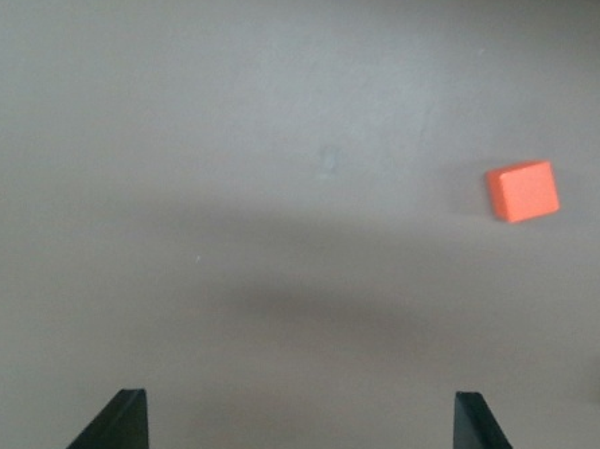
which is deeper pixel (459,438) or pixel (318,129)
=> pixel (318,129)
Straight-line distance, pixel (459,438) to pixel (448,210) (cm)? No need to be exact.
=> 42 centimetres
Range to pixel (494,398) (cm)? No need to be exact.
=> 56 centimetres
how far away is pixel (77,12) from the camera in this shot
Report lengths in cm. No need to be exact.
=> 55 centimetres
